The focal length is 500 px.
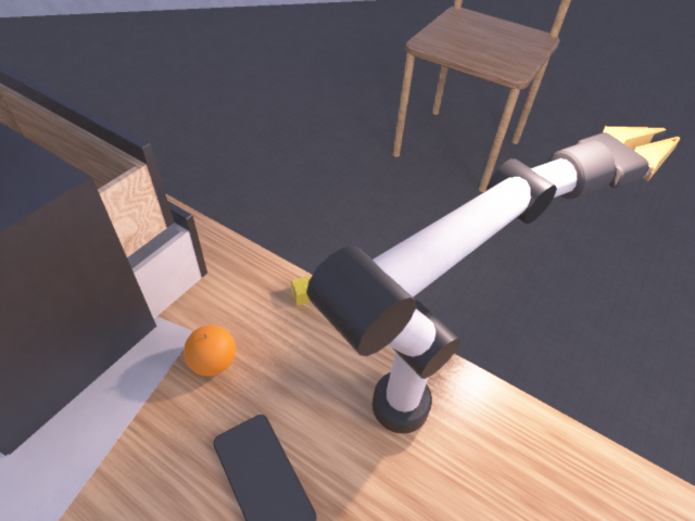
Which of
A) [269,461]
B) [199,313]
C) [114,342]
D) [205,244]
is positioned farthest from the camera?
[205,244]

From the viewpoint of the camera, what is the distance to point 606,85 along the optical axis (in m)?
2.50

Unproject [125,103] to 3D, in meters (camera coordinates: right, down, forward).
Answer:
(-0.979, -0.692, 2.194)

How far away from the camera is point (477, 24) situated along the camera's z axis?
183.0 cm

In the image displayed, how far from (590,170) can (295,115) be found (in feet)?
5.71

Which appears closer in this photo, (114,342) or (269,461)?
(269,461)

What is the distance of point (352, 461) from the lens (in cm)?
62.2

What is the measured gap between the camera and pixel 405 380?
572 mm

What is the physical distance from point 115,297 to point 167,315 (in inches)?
4.85

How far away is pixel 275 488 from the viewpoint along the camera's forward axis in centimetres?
58.9

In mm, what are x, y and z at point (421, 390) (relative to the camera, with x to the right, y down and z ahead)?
(90, 156, 599)

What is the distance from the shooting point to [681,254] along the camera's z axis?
1.75m

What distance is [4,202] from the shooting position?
1.615 ft

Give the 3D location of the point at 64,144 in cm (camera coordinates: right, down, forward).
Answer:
(-38.3, -15.7, 67.4)

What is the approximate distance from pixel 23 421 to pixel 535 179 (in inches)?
27.01

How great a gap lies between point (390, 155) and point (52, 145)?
148.7 centimetres

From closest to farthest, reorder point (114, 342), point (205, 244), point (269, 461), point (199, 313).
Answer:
point (269, 461)
point (114, 342)
point (199, 313)
point (205, 244)

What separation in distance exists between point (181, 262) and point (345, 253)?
429 millimetres

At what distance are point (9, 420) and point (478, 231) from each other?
57.4 cm

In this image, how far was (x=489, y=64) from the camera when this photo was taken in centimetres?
163.4

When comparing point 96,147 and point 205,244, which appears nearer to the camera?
point 96,147

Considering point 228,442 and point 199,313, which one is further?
point 199,313

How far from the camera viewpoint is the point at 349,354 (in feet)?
2.37
